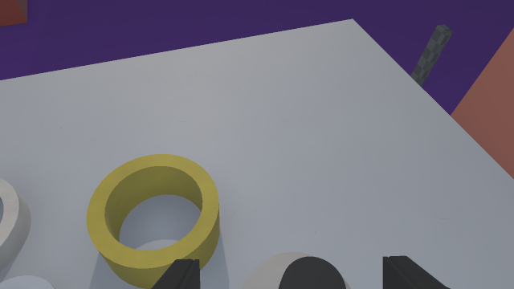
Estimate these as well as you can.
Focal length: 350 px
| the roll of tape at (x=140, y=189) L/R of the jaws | Left. |
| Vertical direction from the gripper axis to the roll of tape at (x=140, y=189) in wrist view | Up. |
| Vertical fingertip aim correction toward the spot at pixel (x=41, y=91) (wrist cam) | Up. |
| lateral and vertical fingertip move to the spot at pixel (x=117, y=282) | Left 0.13m / down 0.06m. |
